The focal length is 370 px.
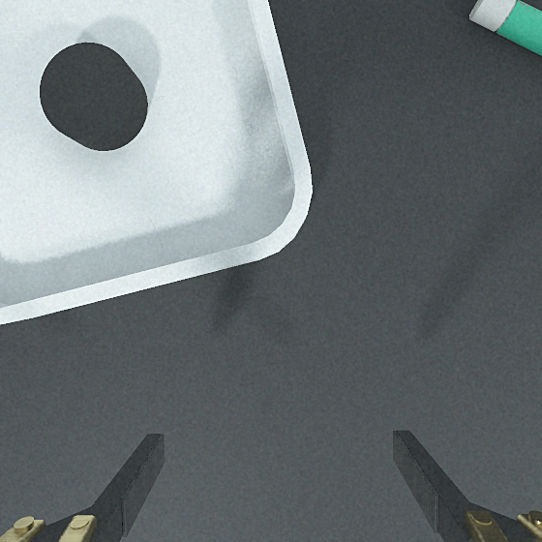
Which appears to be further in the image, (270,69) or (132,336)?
(132,336)

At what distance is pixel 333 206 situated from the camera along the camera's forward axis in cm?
19.1

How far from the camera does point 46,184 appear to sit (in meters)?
0.194

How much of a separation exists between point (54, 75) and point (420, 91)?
0.177m

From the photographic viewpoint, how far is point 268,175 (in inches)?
7.45

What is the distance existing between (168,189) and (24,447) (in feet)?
0.518

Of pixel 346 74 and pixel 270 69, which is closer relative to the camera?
pixel 270 69

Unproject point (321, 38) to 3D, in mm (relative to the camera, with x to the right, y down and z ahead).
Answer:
(26, -118, 190)

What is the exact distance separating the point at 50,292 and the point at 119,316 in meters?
0.037

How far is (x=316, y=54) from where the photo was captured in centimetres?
19.0

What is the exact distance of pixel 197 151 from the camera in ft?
0.624

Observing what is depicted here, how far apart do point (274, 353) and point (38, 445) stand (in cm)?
13.6

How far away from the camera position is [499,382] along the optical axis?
0.621 ft

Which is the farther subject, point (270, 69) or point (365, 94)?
point (365, 94)

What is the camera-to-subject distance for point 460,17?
18.7 cm

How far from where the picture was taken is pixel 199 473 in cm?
19.6

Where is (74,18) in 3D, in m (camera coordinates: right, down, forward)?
(-0.101, -0.129, 0.192)
